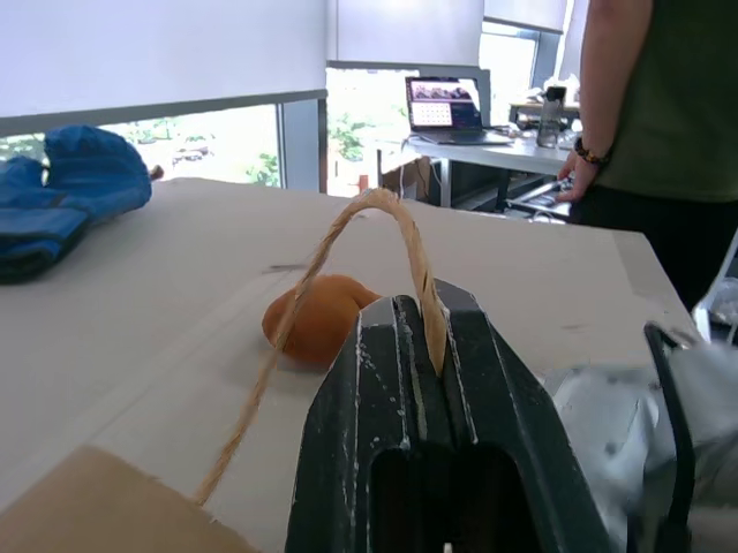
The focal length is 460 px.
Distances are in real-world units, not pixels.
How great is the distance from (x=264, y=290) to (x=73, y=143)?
354mm

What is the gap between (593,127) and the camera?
0.86 metres

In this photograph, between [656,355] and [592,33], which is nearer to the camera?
[656,355]

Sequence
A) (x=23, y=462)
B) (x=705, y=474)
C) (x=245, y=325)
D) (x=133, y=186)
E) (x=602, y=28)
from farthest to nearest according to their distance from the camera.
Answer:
(x=602, y=28)
(x=133, y=186)
(x=245, y=325)
(x=23, y=462)
(x=705, y=474)

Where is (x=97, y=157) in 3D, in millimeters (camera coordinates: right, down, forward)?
(-353, -155, 592)

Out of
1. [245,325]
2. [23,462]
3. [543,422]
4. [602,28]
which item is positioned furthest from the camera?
[602,28]

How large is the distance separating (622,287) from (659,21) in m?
0.59

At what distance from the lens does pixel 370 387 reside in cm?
6.3

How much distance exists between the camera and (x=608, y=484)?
0.16 m

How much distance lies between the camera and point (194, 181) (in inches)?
31.75

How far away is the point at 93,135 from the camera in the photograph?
576 millimetres

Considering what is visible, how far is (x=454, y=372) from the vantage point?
0.06 m

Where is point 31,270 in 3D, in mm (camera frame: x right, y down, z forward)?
(-325, -6, 439)

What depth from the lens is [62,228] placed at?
0.46 meters

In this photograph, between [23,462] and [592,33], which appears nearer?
[23,462]

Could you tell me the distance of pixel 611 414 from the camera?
0.18 meters

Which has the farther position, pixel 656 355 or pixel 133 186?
pixel 133 186

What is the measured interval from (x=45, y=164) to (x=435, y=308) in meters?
0.70

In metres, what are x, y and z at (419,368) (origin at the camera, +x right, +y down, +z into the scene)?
(0.007, 0.013, 0.067)

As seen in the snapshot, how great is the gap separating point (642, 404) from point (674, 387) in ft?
0.05

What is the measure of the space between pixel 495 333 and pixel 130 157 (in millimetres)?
665

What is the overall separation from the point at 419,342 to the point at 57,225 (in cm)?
50.8

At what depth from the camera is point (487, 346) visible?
0.225 feet
